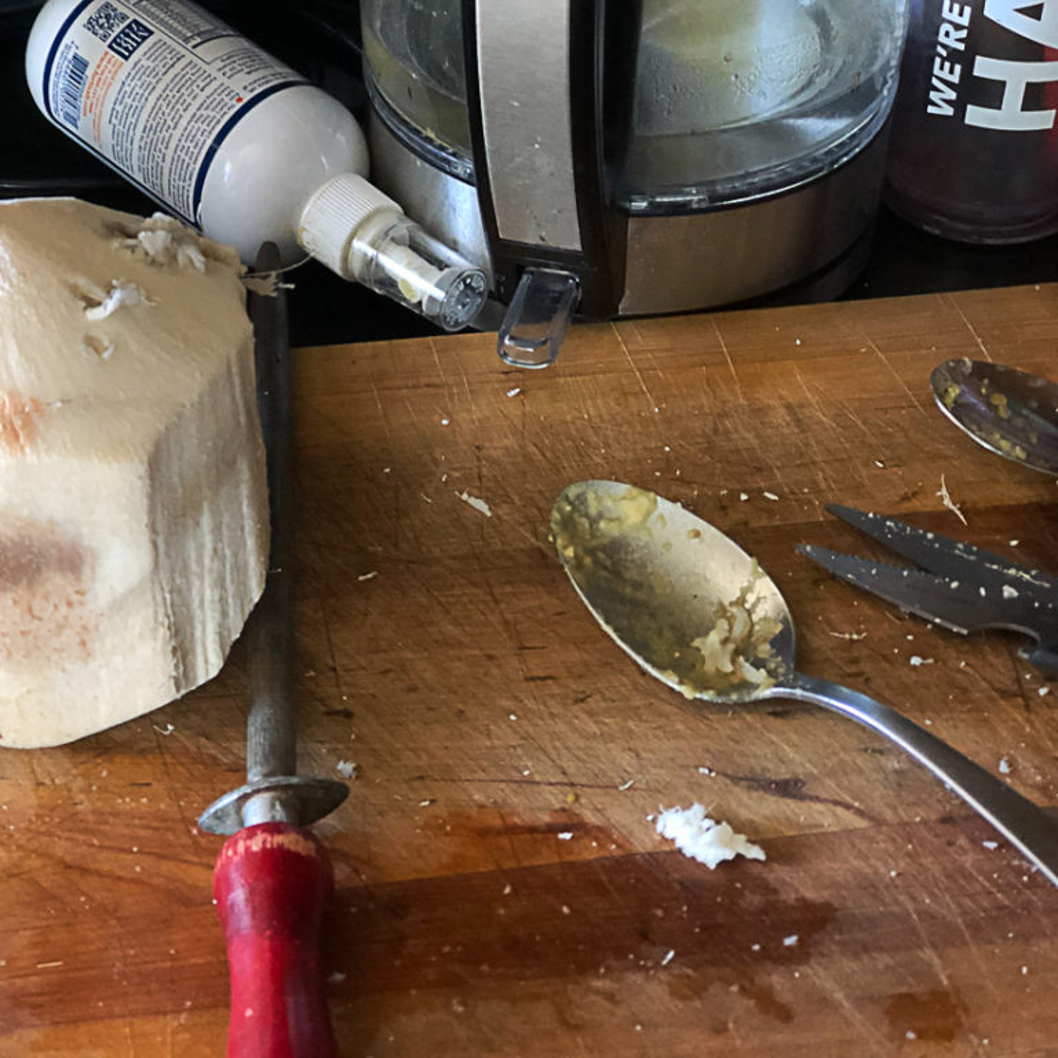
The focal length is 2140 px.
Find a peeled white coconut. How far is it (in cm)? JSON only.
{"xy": [26, 466], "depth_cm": 48.6}
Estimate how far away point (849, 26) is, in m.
0.628
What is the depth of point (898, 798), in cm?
51.0
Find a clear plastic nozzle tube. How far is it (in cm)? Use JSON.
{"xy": [390, 252], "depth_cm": 61.4}
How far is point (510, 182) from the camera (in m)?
0.567
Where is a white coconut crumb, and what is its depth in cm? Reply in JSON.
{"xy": [704, 836], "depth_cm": 50.1}
